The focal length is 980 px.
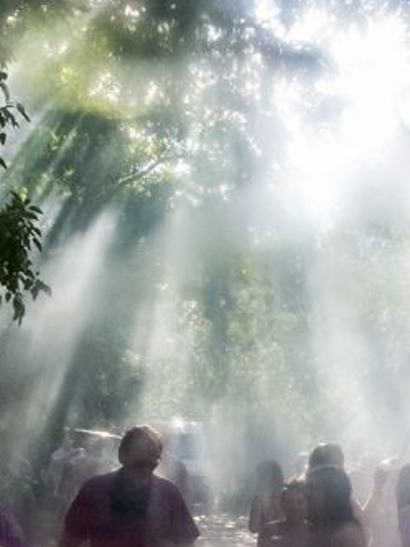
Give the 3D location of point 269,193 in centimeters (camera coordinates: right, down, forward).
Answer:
(178, -217, 2731)

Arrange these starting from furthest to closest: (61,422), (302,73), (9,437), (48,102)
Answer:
(61,422) → (9,437) → (48,102) → (302,73)

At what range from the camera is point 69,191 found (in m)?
23.1

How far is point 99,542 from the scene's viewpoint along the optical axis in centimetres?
529

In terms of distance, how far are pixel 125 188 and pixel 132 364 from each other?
9.00 m

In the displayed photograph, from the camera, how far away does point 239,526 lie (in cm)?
2181

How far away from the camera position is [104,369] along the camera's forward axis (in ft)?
95.7

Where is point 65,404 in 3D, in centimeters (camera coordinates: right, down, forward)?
(-384, 363, 2725)

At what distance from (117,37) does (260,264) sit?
2503 cm

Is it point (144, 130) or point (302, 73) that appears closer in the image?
point (302, 73)

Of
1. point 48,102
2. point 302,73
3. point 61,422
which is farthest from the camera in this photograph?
point 61,422

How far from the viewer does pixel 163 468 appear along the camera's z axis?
52.1 feet

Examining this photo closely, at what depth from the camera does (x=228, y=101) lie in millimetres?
13465

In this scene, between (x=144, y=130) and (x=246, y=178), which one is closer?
(x=144, y=130)

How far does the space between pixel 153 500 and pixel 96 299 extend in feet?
74.3

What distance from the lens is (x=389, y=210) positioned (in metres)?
31.5

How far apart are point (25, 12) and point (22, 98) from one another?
718cm

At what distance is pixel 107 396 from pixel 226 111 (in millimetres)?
18076

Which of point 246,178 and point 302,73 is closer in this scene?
point 302,73

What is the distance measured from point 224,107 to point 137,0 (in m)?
3.05

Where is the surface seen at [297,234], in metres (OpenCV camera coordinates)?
(3.49, -1.43, 37.23)

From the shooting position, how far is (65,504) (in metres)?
19.1

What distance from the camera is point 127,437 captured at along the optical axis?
5386mm
